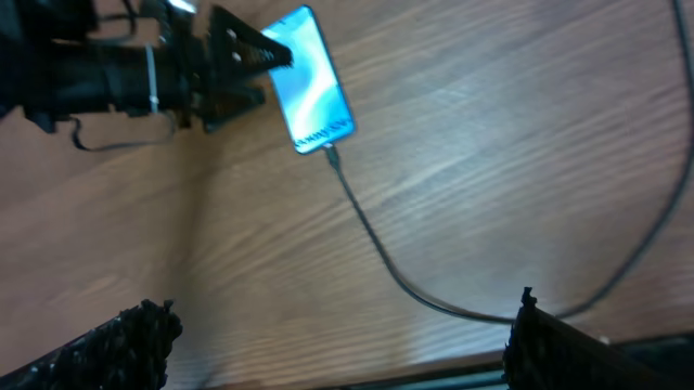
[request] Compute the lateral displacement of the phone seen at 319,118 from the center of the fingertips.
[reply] Roughly 3.0 centimetres left for the phone seen at 319,118.
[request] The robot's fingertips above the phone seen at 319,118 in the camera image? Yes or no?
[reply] No.
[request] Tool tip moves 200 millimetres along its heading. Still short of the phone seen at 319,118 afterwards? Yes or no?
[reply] Yes
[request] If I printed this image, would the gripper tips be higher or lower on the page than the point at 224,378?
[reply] In the image, the gripper tips appear higher than the point at 224,378.
